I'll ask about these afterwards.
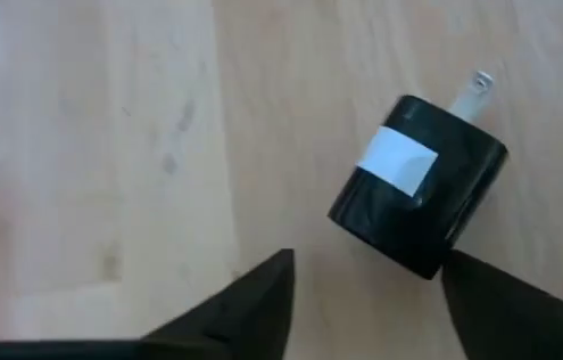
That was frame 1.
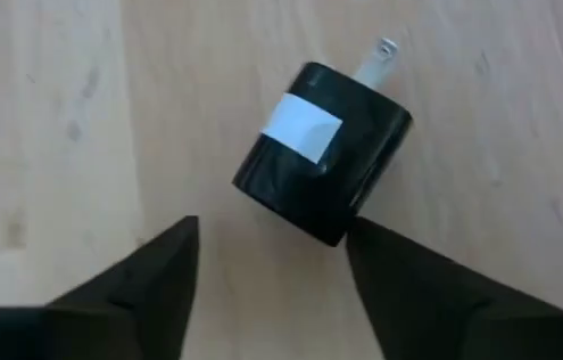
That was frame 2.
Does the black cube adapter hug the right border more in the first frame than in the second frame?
Yes.

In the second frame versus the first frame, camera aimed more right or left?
Right.

